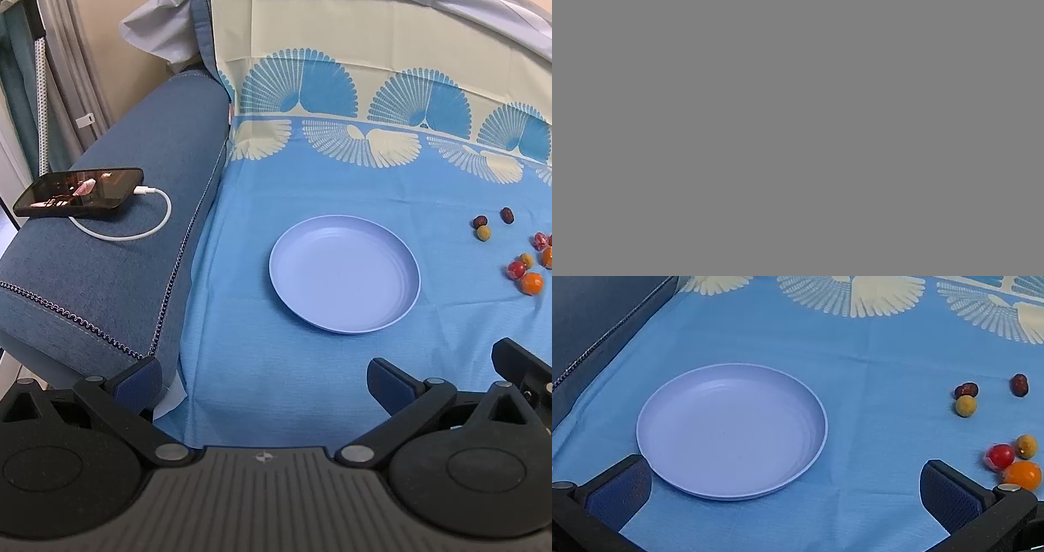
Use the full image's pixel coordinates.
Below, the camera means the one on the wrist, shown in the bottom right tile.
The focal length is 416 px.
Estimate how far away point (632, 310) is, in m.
0.59
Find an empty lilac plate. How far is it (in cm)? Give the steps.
Location: (657, 435)
Edges: (636, 440), (827, 424)
Apparent size = sqrt((827 - 636)**2 + (440 - 424)**2) = 192 px
Physical size ~ 19.9 cm
Distance from the camera = focal length * physical size / apparent size = 416 * 19.9 / 192 = 43.1 cm
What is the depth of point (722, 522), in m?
0.35
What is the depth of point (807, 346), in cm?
58.3
